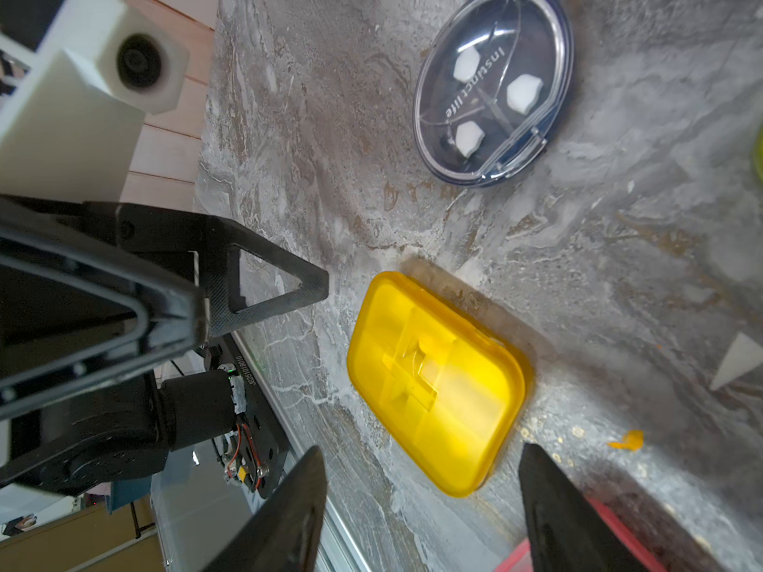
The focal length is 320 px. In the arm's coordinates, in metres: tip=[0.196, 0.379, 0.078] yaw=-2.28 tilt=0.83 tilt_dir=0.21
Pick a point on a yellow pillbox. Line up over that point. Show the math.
Yellow pillbox: pixel (435, 382)
Where the gripper would land: (501, 417)
Gap right in the image ≈ -0.033 m
Gap up in the image ≈ 0.007 m
Image right, in the arm's axes = (cos(yaw), sin(yaw)) = (cos(-2.28), sin(-2.28)) = (-0.651, -0.759)
Image up, in the arm's axes = (-sin(yaw), cos(yaw)) = (0.759, -0.651)
Move = gap right * image right + gap up * image up = -0.033 * (-0.651, -0.759) + 0.007 * (0.759, -0.651) = (0.027, 0.020) m
Target = tip + move = (0.196, 0.379) + (0.027, 0.020) = (0.223, 0.399) m
Distance to move = sqrt(0.027^2 + 0.020^2) = 0.034 m
Lined up before the move (within 0.02 m)? 0.034 >= 0.02, so no
